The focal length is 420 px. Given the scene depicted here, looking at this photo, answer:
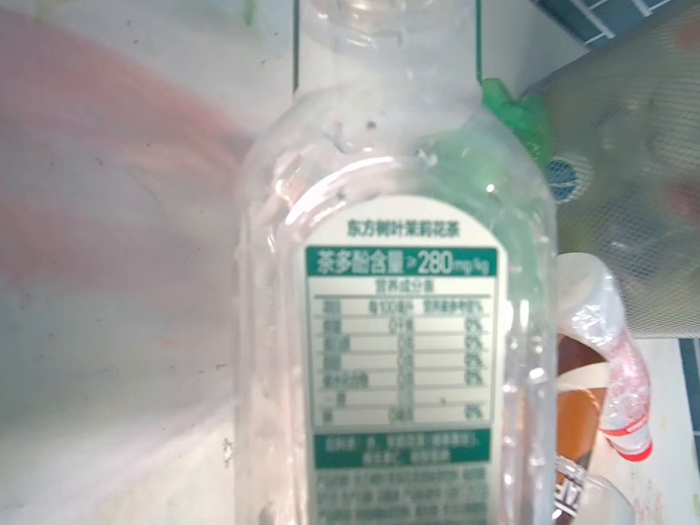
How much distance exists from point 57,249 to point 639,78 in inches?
11.84

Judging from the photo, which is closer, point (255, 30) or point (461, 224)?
point (461, 224)

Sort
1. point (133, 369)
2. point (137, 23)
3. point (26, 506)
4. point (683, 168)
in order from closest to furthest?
point (26, 506)
point (133, 369)
point (137, 23)
point (683, 168)

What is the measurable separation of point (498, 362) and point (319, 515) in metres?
0.035

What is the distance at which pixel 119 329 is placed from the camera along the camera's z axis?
0.466ft

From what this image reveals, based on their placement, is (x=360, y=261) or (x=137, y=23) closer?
(x=360, y=261)

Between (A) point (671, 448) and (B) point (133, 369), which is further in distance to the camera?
(A) point (671, 448)

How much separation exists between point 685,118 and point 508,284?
239 mm

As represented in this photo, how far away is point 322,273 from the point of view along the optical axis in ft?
0.205

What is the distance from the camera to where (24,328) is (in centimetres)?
12.9

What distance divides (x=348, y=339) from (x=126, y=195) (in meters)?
0.119

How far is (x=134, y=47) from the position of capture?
0.529 feet

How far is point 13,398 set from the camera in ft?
0.408

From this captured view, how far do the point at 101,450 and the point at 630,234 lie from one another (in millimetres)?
288

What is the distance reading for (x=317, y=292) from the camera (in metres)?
0.063

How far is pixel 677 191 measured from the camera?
0.751 ft

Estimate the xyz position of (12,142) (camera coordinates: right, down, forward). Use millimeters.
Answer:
(-97, -32, 136)

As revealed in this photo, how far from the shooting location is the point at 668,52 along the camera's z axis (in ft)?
0.767

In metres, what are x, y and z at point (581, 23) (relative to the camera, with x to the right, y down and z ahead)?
(0.268, -0.255, 0.473)

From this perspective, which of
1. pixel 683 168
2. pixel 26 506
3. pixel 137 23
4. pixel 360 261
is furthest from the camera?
pixel 683 168

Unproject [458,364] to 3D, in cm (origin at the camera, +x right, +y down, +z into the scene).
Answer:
(1.7, 1.5, 6.3)

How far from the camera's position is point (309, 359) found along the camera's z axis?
63 mm

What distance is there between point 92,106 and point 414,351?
0.461 ft
